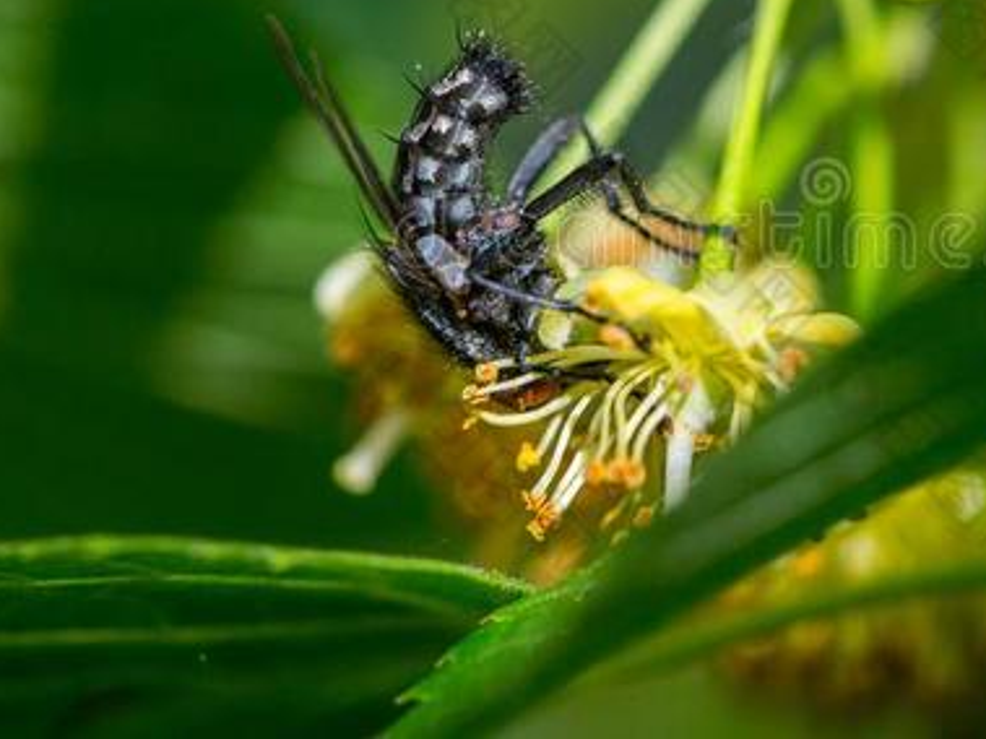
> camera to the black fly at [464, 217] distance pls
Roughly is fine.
4 inches
